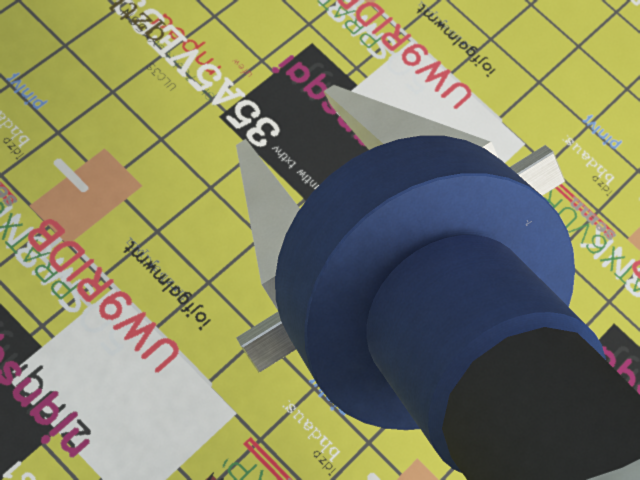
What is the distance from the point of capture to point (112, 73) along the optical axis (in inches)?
24.20

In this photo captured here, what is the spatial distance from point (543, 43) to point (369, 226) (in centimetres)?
37.6

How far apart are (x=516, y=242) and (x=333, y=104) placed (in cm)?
13.8

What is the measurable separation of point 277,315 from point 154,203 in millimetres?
237

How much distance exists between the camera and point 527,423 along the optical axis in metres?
0.271

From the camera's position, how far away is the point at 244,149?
0.453m

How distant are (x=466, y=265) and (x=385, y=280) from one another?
2.4cm

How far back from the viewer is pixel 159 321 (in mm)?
566

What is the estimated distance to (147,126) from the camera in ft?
1.988

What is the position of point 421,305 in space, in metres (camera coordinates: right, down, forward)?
(0.026, 0.017, 0.313)

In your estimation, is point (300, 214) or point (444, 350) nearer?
point (444, 350)

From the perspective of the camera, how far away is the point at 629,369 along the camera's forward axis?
23.48 inches

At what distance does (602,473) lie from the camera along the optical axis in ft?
0.825

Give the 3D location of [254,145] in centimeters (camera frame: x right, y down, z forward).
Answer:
(-3.3, -4.8, 61.2)

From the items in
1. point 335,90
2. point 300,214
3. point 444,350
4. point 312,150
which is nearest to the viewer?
point 444,350

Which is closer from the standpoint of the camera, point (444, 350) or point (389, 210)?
point (444, 350)

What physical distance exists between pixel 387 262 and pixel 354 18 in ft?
1.135

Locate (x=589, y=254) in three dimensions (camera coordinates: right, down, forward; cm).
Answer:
(13.8, 0.7, 61.9)

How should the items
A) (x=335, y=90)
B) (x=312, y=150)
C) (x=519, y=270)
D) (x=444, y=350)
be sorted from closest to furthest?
(x=444, y=350)
(x=519, y=270)
(x=335, y=90)
(x=312, y=150)

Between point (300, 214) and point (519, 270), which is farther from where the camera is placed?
point (300, 214)

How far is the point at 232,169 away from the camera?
1.982 feet

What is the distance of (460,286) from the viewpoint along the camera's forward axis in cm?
31.0

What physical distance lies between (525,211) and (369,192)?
0.046 metres
